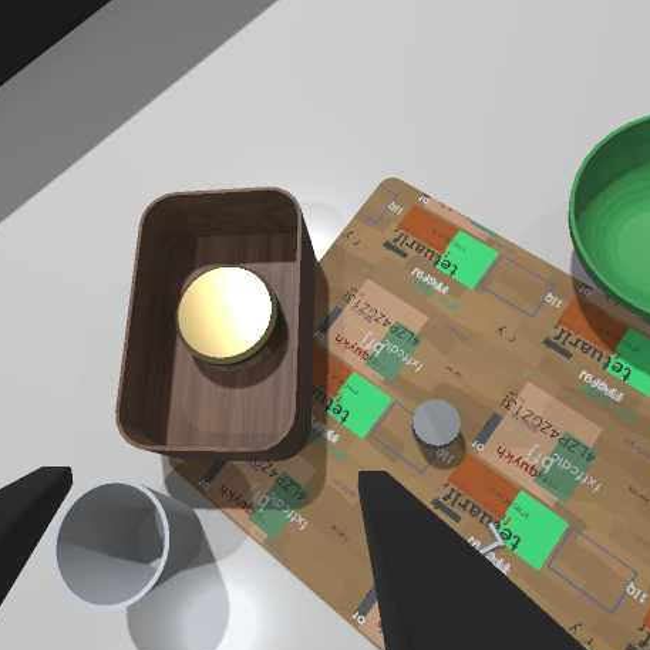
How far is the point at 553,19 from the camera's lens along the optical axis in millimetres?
558

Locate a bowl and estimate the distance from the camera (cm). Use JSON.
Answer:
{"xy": [643, 216], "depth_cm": 48.0}

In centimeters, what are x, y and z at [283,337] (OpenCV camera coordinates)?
(-3.5, 1.1, 48.5)

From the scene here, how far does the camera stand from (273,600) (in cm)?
42.8

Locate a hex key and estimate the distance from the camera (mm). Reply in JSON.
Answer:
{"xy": [495, 542], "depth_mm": 417}

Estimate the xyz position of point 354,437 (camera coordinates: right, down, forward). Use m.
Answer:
(0.023, 0.088, 0.456)

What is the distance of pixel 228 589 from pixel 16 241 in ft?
1.258

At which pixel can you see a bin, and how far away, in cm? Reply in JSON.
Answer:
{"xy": [191, 387], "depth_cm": 48.2}

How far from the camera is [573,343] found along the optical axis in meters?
0.459

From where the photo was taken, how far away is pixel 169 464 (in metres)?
0.466

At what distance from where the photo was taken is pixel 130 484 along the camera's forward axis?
1.202ft

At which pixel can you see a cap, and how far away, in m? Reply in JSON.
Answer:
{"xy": [435, 424], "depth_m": 0.421}

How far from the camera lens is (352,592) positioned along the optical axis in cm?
42.2

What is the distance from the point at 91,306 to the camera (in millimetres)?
523

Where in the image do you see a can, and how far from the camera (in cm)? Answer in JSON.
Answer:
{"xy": [229, 317], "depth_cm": 45.9}

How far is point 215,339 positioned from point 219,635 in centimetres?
22.1

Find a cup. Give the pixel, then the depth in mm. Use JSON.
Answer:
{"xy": [121, 542], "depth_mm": 427}

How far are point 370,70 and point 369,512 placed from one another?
0.523 m

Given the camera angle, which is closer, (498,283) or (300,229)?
(300,229)

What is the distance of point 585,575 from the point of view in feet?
1.340

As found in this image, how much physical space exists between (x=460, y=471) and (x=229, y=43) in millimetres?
477
